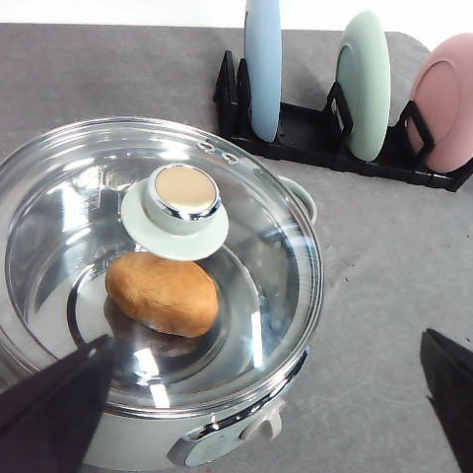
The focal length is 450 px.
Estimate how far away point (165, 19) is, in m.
0.768
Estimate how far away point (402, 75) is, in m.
0.945
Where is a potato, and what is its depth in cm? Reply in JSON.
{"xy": [167, 295], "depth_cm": 34.2}
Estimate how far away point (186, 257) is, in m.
0.284
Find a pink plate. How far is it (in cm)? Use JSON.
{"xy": [455, 88], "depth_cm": 62.3}
